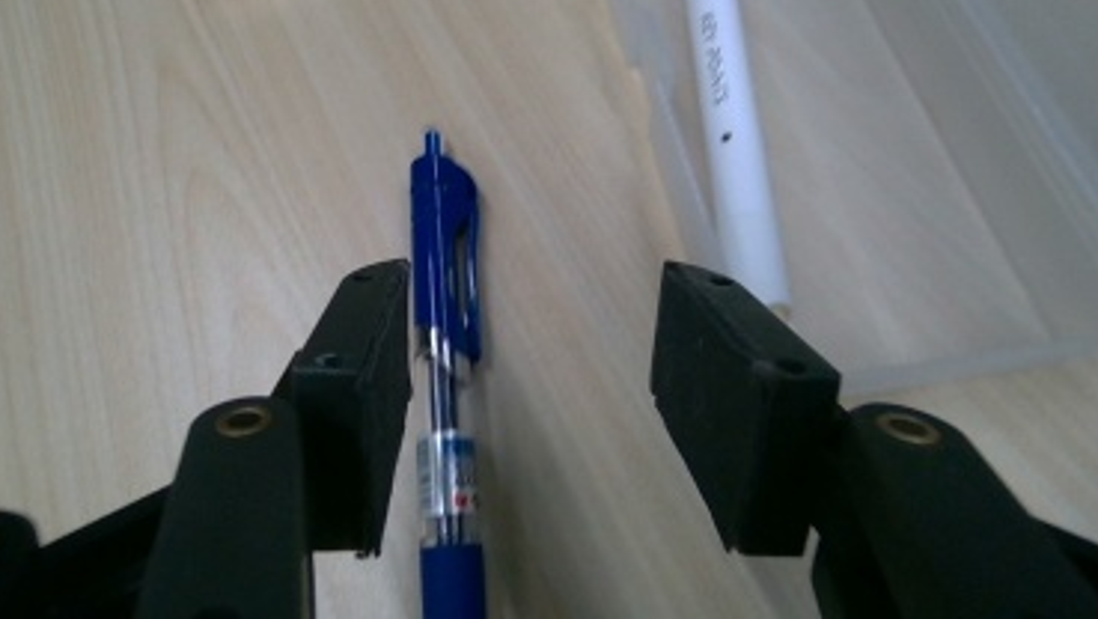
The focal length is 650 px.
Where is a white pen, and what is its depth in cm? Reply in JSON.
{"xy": [730, 96], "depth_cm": 14.9}
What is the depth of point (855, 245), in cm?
14.7
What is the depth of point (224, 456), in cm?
6.2
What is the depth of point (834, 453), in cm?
6.9
